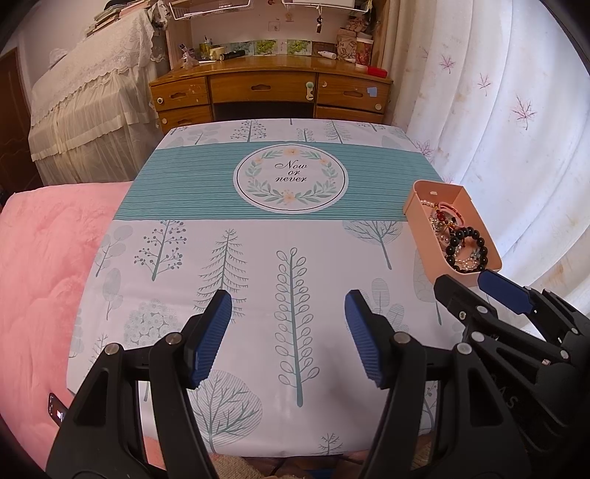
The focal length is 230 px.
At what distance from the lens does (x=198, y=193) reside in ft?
1.187

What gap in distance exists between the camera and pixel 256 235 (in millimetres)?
309

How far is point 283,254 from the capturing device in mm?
290

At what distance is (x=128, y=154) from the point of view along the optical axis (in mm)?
993

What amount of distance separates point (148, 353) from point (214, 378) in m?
0.169

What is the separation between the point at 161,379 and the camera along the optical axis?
0.169 feet

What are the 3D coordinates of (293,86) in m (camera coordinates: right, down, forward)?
(0.020, -0.651, 0.862)

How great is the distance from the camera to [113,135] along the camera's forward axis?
2.885 feet

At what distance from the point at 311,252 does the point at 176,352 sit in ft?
0.779

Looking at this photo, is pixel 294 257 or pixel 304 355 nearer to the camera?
pixel 304 355

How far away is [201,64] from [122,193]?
37.18 inches

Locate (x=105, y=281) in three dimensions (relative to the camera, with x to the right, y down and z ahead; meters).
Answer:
(-0.272, 0.072, 0.248)

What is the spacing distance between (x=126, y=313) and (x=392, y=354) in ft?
0.985

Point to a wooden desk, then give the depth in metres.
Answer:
[272, 91], 0.885 metres

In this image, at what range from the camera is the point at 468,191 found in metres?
0.421

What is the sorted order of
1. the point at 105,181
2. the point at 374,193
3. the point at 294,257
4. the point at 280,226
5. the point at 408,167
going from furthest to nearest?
the point at 105,181, the point at 408,167, the point at 374,193, the point at 280,226, the point at 294,257

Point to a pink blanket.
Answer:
(40, 265)

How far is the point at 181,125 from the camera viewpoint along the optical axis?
100.1 centimetres

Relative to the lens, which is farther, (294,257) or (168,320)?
(294,257)
